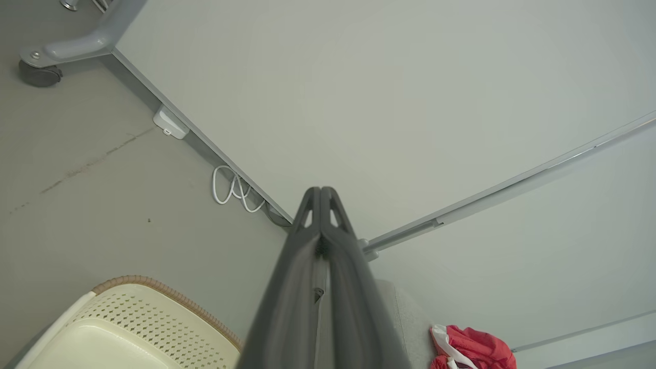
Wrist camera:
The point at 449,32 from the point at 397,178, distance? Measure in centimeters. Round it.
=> Around 41 cm, point to point.
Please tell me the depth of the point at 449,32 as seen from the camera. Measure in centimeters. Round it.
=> 57 cm from the camera.
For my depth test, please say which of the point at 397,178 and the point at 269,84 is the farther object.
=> Probably the point at 397,178.
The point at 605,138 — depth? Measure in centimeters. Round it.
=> Its depth is about 66 cm.
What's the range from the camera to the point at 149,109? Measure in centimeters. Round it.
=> 71 cm, roughly.
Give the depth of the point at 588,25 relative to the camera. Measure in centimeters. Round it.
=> Roughly 54 cm from the viewpoint.
